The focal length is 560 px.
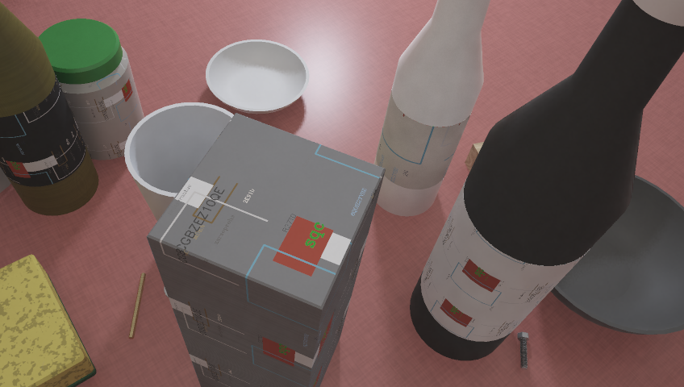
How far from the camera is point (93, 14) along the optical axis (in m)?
0.587

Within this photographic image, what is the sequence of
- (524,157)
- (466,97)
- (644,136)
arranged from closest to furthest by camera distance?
(524,157) → (466,97) → (644,136)

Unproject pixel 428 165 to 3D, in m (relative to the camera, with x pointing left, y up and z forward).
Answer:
(-0.065, 0.021, 0.423)

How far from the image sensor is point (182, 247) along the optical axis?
21.2 centimetres

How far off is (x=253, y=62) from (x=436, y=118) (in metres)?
0.250

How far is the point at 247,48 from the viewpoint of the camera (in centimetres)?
55.7

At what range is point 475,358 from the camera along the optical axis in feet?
1.344

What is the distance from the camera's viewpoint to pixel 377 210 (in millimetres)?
481

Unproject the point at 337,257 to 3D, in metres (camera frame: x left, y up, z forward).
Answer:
(0.002, -0.025, 0.216)

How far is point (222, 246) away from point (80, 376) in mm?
222

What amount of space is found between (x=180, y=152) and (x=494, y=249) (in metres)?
0.237

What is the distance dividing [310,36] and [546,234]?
405mm

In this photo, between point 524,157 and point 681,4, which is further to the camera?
point 524,157

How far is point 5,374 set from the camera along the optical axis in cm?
34.3

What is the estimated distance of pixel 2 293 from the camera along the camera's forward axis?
14.63 inches

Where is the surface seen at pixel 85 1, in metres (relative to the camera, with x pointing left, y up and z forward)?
(0.274, 0.205, 0.597)

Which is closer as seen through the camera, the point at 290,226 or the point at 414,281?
the point at 290,226

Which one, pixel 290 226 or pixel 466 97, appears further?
pixel 466 97

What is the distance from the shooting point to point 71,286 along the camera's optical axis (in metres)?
0.414

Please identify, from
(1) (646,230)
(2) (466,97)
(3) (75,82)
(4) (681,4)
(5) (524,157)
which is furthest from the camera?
(1) (646,230)

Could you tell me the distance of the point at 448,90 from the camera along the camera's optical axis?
36.2 centimetres

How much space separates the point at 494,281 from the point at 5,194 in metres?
0.387

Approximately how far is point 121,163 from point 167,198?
166 millimetres
